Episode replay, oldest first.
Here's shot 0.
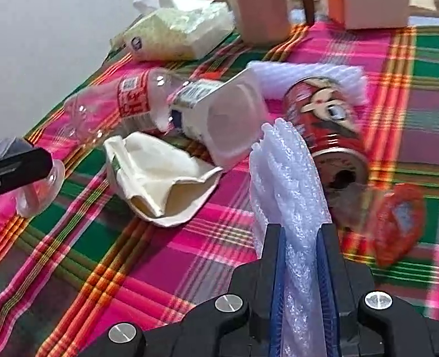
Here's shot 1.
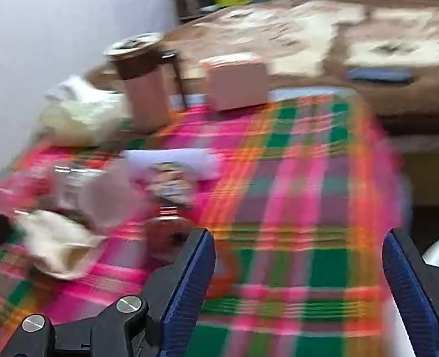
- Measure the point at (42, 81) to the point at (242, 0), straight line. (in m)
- 1.48 meters
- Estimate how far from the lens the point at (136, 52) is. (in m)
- 0.45 meters
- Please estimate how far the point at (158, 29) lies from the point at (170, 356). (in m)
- 2.50 meters
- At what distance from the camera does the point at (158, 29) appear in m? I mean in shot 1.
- 2.28 meters
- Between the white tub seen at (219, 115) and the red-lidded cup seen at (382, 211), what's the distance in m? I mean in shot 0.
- 0.14 meters
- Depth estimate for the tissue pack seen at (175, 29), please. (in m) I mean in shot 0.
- 0.41 meters
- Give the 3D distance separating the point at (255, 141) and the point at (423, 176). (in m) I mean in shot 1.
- 0.37 meters
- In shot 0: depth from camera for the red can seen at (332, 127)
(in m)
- 0.19 meters
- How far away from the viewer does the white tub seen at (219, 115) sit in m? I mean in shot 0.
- 0.25 meters
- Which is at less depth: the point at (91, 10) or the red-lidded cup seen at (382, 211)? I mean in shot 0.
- The red-lidded cup seen at (382, 211)
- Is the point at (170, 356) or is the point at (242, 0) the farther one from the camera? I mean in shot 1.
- The point at (242, 0)
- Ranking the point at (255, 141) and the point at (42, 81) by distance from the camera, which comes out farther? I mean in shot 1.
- The point at (42, 81)
